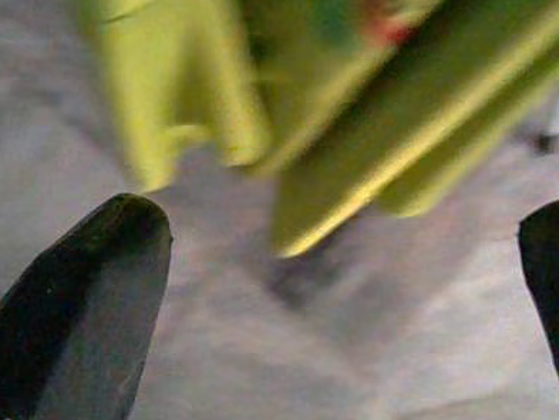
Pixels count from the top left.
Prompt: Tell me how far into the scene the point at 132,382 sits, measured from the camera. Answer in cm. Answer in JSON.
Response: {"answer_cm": 8.9}

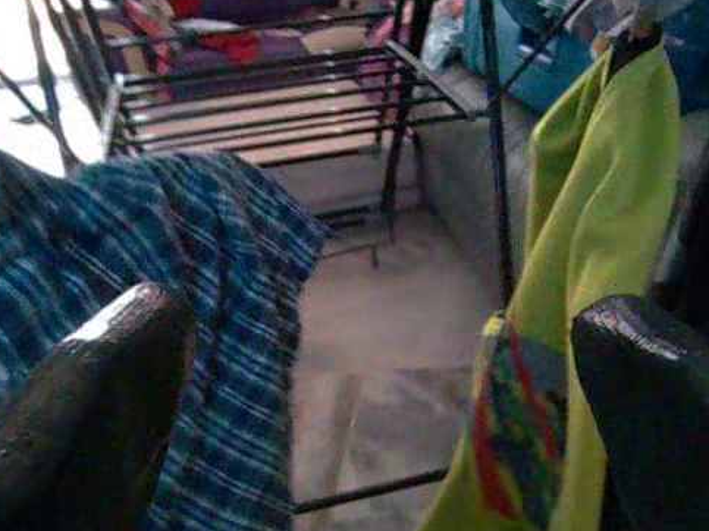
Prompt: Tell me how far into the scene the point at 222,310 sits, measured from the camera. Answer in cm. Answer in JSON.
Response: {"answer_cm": 29.8}

